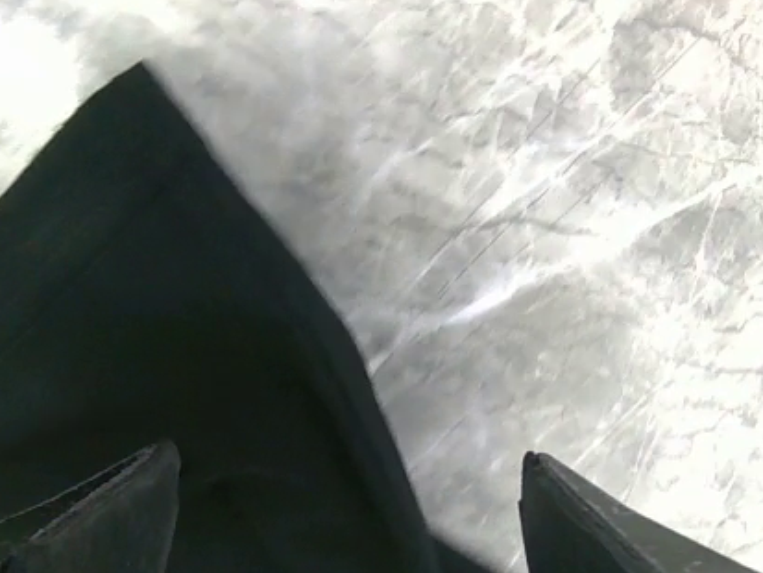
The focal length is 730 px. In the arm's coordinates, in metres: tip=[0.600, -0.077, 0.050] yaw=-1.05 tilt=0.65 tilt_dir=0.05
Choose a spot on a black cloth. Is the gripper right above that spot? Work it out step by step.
Black cloth: at (157, 411)
Going straight down, the gripper lands at: (315, 418)
Offset right in the image ≈ -0.036 m
Offset up in the image ≈ 0.004 m
Image right, in the arm's axes = (cos(yaw), sin(yaw)) = (cos(-1.05), sin(-1.05)) = (0.498, -0.867)
Image up, in the arm's axes = (-sin(yaw), cos(yaw)) = (0.867, 0.498)
Move = offset right * image right + offset up * image up = -0.036 * (0.498, -0.867) + 0.004 * (0.867, 0.498) = (-0.014, 0.033) m
Target = tip + move = (0.600, -0.077) + (-0.014, 0.033) = (0.586, -0.044) m
Length of the move = sqrt((-0.014)^2 + 0.033^2) = 0.036 m
Lined up (within 0.02 m)? 0.036 >= 0.02, so no
